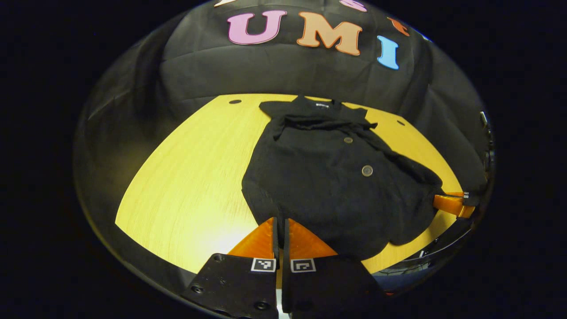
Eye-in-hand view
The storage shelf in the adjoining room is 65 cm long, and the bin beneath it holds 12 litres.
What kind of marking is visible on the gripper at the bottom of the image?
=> The gripper bears small square tags with a black-and-white pattern.
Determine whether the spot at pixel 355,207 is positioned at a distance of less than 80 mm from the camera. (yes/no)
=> No
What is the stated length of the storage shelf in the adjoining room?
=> 65 cm
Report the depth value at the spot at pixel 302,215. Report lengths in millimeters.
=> 169 mm
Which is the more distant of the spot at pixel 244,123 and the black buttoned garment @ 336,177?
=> The spot at pixel 244,123
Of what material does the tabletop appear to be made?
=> The tabletop appears to be made of wood.
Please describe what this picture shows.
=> The picture shows a wide-angle view of a dark buttoned garment lying on a light wooden table, with orange-tipped gripper fingers in the foreground and colourful letters on a black backdrop.
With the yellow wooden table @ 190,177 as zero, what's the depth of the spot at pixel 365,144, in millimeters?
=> 85 mm
